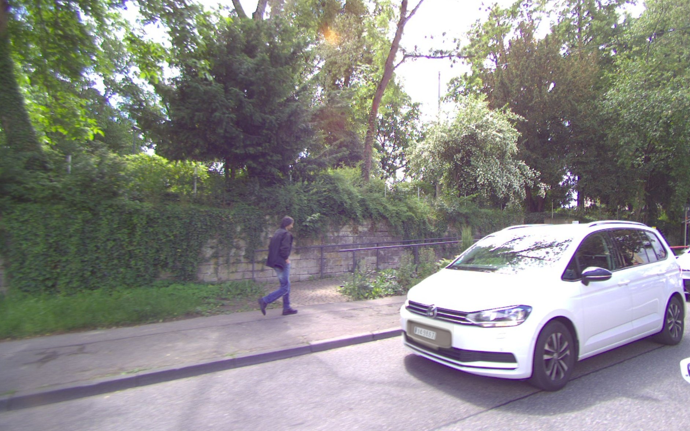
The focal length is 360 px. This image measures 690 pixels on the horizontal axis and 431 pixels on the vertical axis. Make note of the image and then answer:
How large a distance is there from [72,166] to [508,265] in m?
8.22

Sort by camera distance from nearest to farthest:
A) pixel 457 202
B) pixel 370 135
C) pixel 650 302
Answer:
pixel 650 302 < pixel 370 135 < pixel 457 202

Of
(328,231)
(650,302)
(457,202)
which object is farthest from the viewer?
(457,202)

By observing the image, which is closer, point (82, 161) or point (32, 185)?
point (32, 185)

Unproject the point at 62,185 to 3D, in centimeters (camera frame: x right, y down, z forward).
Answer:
(-542, -55, 699)

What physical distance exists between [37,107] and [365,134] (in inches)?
338

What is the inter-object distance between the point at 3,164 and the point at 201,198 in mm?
3457

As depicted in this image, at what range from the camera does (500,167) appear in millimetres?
14638

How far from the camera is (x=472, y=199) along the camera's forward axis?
13.2m

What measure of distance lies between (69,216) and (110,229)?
2.31 feet

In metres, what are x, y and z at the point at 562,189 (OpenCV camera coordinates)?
(9.75, -1.12, 16.08)

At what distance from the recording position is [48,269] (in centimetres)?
679

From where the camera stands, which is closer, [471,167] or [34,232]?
[34,232]

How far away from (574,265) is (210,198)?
7.69m

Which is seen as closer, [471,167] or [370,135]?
[370,135]

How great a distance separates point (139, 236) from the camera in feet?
24.9

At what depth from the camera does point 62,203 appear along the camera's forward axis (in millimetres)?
7003

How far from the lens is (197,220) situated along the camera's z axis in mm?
8288

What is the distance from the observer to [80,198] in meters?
7.15

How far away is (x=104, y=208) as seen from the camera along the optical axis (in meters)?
7.32

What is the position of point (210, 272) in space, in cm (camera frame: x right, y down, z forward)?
(-315, 129, 845)

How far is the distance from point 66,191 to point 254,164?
4.65 m

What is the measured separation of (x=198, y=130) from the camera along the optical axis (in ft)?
26.8
